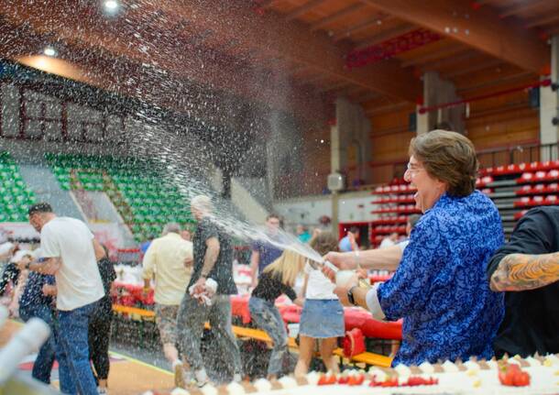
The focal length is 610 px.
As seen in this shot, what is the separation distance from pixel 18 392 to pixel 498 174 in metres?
14.2

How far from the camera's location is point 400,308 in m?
1.88

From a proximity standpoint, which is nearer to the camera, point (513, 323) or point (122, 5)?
point (513, 323)

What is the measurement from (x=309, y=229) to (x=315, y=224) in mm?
343

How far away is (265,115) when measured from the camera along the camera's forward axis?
1861cm

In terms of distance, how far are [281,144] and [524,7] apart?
9.17m

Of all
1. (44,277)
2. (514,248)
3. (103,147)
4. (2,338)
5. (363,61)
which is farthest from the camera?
(103,147)

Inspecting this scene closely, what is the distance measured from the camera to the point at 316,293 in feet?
16.7

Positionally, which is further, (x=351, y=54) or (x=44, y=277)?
(x=351, y=54)

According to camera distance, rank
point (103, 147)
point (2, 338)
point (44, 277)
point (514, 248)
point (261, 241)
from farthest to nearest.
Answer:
point (103, 147) → point (261, 241) → point (44, 277) → point (514, 248) → point (2, 338)

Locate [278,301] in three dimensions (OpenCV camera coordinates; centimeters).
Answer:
(-2, 119, 697)

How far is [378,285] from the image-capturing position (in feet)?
6.53

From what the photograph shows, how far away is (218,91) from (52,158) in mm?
5361

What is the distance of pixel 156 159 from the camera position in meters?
23.3

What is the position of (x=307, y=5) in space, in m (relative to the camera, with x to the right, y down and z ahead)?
(0.56, -3.82, 12.22)

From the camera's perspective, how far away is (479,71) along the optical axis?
16453mm

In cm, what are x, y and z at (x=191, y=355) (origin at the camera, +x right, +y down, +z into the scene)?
(-75, 133, 517)

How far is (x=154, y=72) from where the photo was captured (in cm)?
1728

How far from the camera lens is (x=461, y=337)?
74.5 inches

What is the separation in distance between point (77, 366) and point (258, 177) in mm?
16202

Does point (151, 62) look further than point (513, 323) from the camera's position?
Yes

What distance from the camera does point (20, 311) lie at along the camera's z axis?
4.71 m

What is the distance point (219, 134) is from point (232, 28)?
7.77 metres
